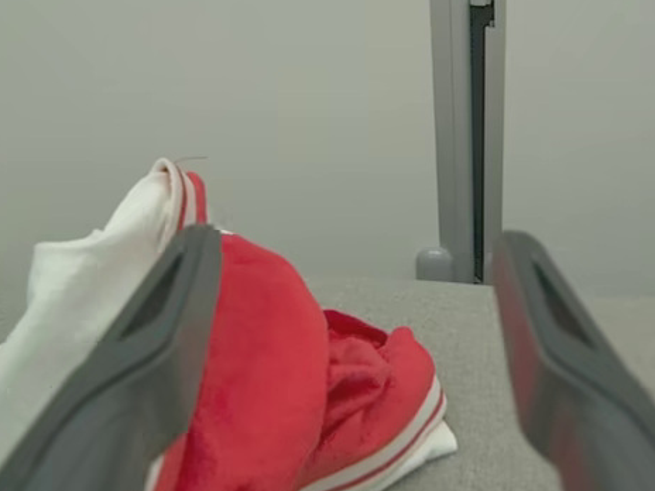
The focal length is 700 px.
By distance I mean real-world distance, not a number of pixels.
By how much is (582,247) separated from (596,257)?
0.057ft

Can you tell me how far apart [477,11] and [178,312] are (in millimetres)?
585

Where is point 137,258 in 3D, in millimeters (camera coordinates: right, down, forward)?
(-51, 3, 190)

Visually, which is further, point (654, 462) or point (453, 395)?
point (453, 395)

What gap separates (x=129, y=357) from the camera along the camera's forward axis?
0.082 metres

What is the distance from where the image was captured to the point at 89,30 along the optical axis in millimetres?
720

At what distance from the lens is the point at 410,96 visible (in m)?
0.649

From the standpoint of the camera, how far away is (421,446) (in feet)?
0.906

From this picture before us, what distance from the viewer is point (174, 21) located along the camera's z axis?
2.252 feet

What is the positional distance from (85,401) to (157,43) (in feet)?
2.229

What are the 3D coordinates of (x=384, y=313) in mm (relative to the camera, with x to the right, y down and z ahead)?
(33, 39, 394)

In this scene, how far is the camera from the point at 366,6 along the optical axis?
2.043ft

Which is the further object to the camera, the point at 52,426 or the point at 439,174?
the point at 439,174

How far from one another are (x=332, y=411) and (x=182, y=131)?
0.553 meters

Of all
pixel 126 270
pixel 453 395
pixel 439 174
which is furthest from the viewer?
pixel 439 174

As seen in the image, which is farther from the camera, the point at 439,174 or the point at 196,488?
the point at 439,174

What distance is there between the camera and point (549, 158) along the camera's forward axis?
0.636 metres

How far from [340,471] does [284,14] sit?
50.6 cm

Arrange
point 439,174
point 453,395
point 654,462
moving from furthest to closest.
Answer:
point 439,174 > point 453,395 > point 654,462

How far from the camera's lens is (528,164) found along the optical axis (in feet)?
2.116

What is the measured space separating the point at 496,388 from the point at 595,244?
0.394 meters

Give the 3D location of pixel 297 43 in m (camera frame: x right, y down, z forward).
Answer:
(-0.029, -0.195, 0.659)

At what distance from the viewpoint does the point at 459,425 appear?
0.972ft
